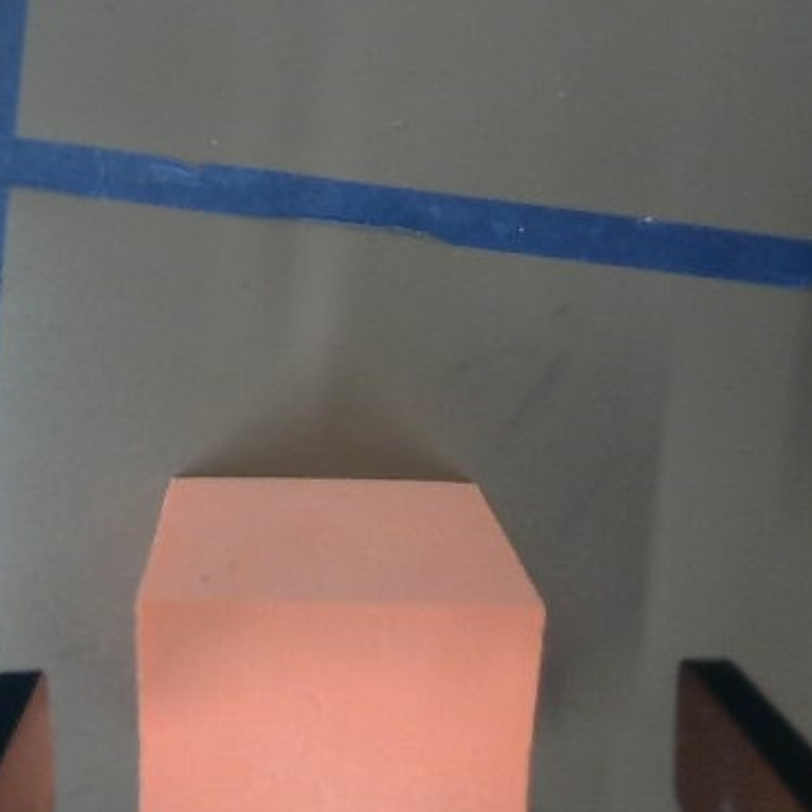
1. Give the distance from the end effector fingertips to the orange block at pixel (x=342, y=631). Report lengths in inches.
0.5
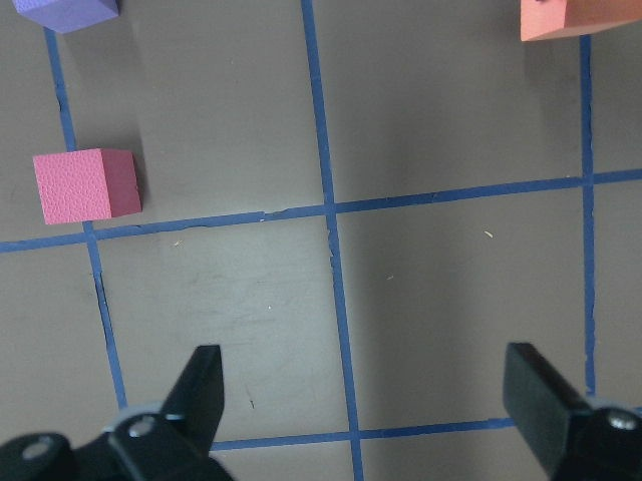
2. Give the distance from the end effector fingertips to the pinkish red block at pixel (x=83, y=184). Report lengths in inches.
13.0
